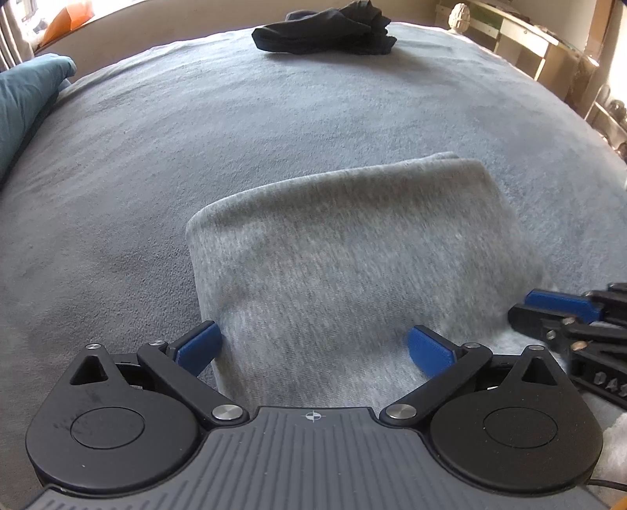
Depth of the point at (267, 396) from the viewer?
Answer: 13.3 cm
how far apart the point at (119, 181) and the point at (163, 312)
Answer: 17.4 cm
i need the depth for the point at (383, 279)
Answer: 16.1 cm
